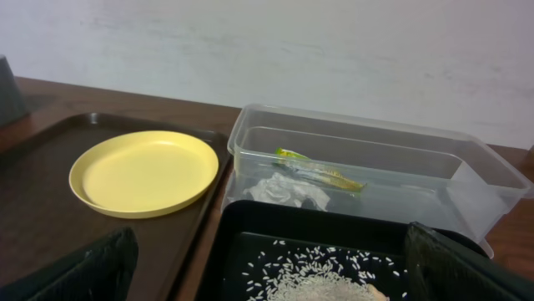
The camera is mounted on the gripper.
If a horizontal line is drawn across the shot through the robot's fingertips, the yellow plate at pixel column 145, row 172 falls above it.
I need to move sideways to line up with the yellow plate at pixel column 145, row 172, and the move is 16.8 cm left.
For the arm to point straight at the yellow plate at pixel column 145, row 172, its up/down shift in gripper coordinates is 11.5 cm down.
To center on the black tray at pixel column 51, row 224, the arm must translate left.
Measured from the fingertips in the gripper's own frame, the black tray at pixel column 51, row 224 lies 23.3 cm left, 12.4 cm down and 15.8 cm forward.
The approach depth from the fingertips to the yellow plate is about 25.7 cm.
